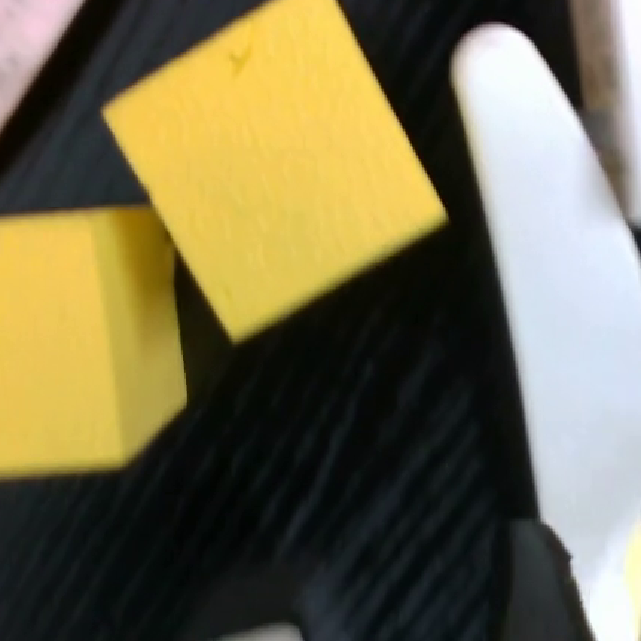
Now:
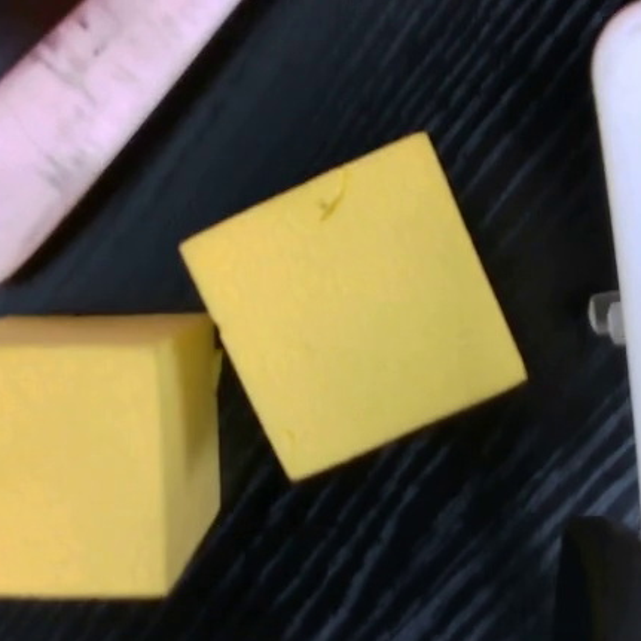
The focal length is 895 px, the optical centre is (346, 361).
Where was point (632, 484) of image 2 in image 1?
hidden
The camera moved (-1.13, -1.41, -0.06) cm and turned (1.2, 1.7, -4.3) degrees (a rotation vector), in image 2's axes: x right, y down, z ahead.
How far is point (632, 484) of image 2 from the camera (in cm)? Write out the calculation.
Match in image 1: hidden, so can't triangulate
Depth by eye ≈ 15.5 cm
